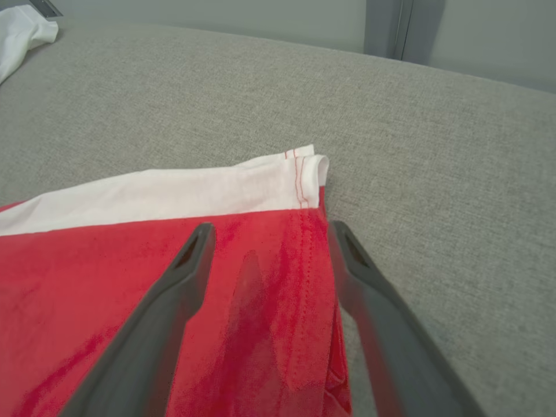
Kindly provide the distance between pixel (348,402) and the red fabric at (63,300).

Roughly 17.7 centimeters in a straight line.

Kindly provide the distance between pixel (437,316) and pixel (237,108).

Roughly 19.0 centimeters in a straight line.

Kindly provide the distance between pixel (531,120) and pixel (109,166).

Roughly 29.8 centimeters in a straight line.

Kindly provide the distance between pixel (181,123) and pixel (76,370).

Roughly 18.1 centimeters in a straight line.

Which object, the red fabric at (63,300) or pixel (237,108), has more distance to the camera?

Pixel (237,108), I'd say.

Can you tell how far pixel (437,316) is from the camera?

Pixel (437,316) sits about 14.5 centimeters away.

